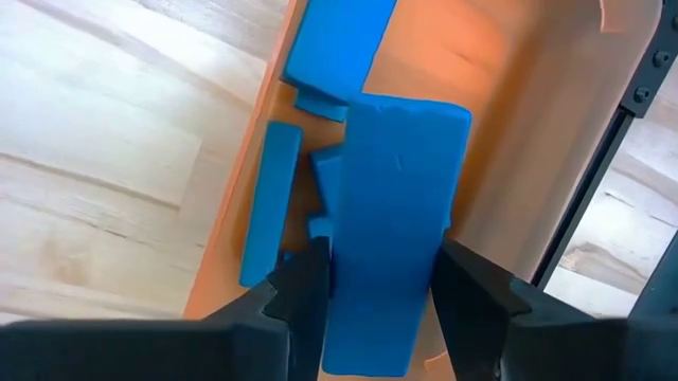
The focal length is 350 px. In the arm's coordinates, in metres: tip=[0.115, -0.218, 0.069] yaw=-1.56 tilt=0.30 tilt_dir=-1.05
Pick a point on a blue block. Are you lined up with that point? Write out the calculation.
Blue block: at (389, 227)
Going straight down, the gripper lands at: (375, 250)
Error right in the image ≈ -0.004 m
Error up in the image ≈ 0.014 m
Image right, in the arm's axes = (cos(yaw), sin(yaw)) = (cos(-1.56), sin(-1.56)) = (0.011, -1.000)
Image up, in the arm's axes = (-sin(yaw), cos(yaw)) = (1.000, 0.011)
Move = error right × image right + error up × image up = -0.004 × (0.011, -1.000) + 0.014 × (1.000, 0.011) = (0.014, 0.004) m
Goal = tip + move = (0.115, -0.218) + (0.014, 0.004) = (0.129, -0.214) m
Distance to move = √(0.014² + 0.004²) = 0.015 m
Lined up (within 0.02 m)? 0.015 < 0.02, so yes
